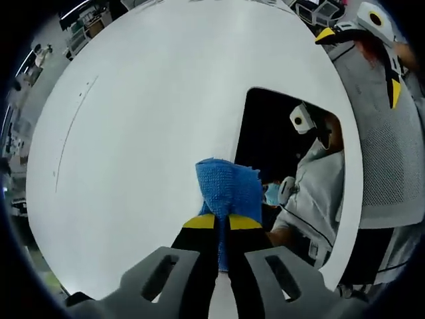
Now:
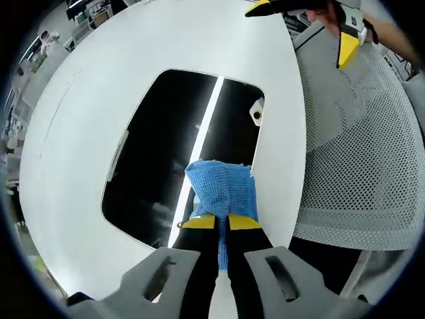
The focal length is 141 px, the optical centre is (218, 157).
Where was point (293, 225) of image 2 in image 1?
[358, 221]
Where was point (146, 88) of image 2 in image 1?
[233, 104]
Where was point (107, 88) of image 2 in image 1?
[162, 99]
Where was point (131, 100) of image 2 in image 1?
[217, 119]
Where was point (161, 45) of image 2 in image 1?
[217, 50]
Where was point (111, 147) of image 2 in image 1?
hidden
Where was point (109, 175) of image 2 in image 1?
hidden
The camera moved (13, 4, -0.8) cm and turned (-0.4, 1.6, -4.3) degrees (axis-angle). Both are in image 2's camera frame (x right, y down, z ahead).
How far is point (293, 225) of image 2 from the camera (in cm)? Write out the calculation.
Same point in image 1: (358, 221)
Lens distortion: too large to triangulate
Depth by eye: about 13.7 cm
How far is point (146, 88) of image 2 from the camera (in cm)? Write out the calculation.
Same point in image 1: (233, 104)
Lens distortion: too large to triangulate
Depth by eye: about 17.7 cm
